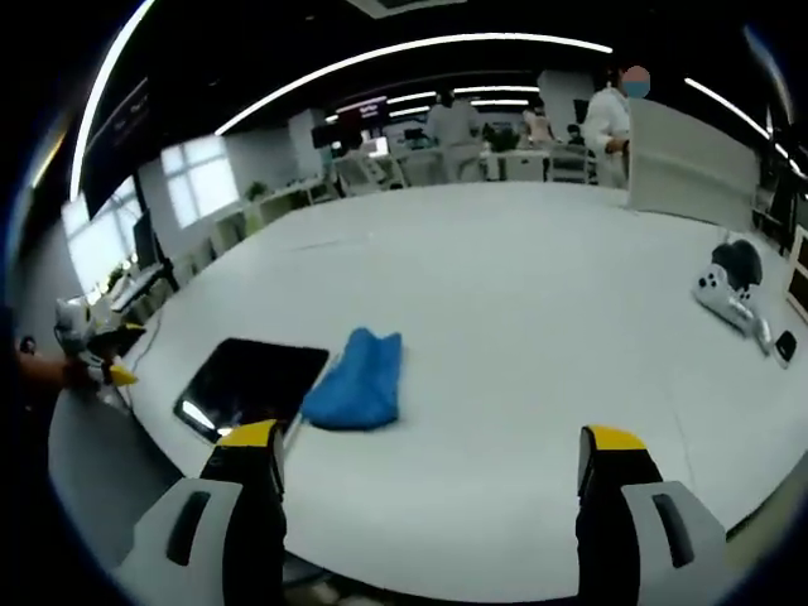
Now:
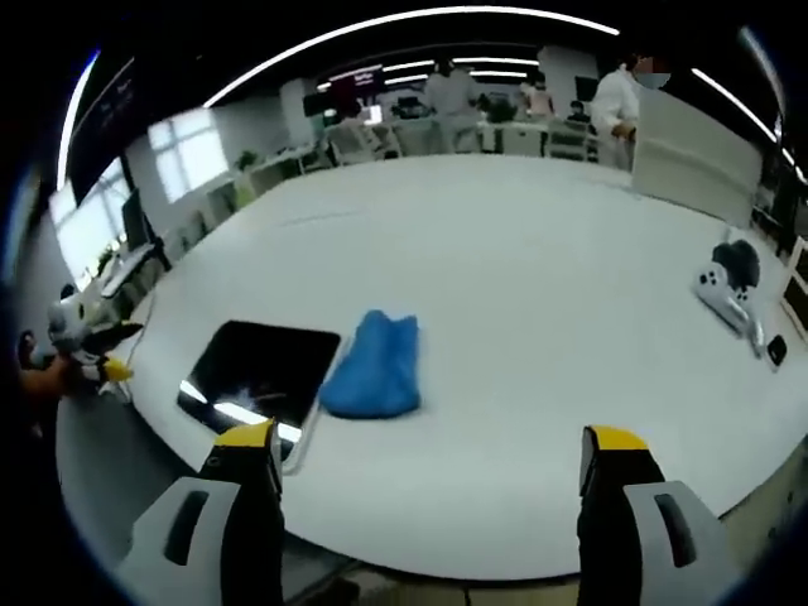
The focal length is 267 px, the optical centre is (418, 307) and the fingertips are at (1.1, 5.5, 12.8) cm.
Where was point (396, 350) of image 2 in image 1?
[379, 365]
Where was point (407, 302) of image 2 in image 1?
[396, 321]
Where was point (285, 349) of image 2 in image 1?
[277, 364]
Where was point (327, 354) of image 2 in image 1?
[315, 368]
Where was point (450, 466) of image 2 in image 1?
[428, 479]
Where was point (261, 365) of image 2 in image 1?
[254, 379]
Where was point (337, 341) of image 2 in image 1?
[326, 357]
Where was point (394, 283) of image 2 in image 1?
[385, 303]
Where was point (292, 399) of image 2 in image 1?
[278, 410]
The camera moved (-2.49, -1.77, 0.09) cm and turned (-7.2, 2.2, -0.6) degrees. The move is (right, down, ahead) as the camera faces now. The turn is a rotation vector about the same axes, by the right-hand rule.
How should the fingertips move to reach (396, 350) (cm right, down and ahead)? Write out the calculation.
Same point in image 1: (379, 365)
Lens distortion: small
Corrected for the turn = (379, 365) rotated by (7.2, -2.2, 0.6) degrees = (369, 330)
Parallax in x = 369 - 396 = -27 px
Pixels from centre = 369 - 418 = -49 px
Depth = (focal length * move right - pixels from centre * move ahead) / parallax = (267 * (-2.49) - (-49) * 0.09) / (-27) = (-664.83 - (-4.41)) / (-27) = -660.42 / (-27) = 24.5 cm
Right of the camera = (x - centre x) * depth / focal length = (396 - 418) * 24.5 / 267 = -2.0 cm
Down from the camera = (y - centre y) * depth / focal length = (350 - 307) * 24.5 / 267 = 3.9 cm
Offset = (right, down, depth) - fingertips = (-2.0, 3.9, 24.5) - (1.1, 5.5, 12.8) = (-3.1, -1.6, 11.7) cm
Would the fingertips close on that exact spot? no
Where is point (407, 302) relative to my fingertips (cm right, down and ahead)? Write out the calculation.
Same point in image 1: (396, 321)
Lens distortion: small
Corrected for the turn = (396, 321) rotated by (7.2, -2.2, 0.6) degrees = (386, 287)
Parallax in x = 386 - 407 = -21 px
Pixels from centre = 386 - 418 = -32 px
Depth = (focal length * move right - pixels from centre * move ahead) / parallax = (267 * (-2.49) - (-32) * 0.09) / (-21) = (-664.83 - (-2.88)) / (-21) = -661.95 / (-21) = 31.5 cm
Right of the camera = (x - centre x) * depth / focal length = (407 - 418) * 31.5 / 267 = -1.3 cm
Down from the camera = (y - centre y) * depth / focal length = (302 - 307) * 31.5 / 267 = -0.6 cm
Offset = (right, down, depth) - fingertips = (-1.3, -0.6, 31.5) - (1.1, 5.5, 12.8) = (-2.4, -6.1, 18.7) cm
Would the fingertips close on that exact spot? no
